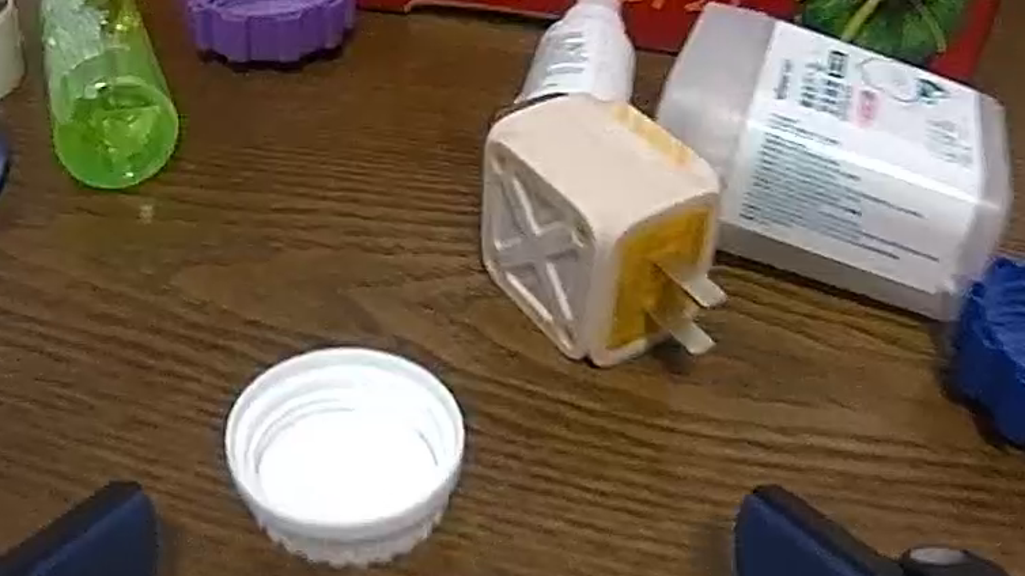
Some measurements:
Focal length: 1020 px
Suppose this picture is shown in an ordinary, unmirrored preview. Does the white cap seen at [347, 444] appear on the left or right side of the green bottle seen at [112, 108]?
right
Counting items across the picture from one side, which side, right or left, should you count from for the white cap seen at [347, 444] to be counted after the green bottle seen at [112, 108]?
left
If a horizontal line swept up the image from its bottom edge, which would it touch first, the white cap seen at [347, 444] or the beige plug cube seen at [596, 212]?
the white cap
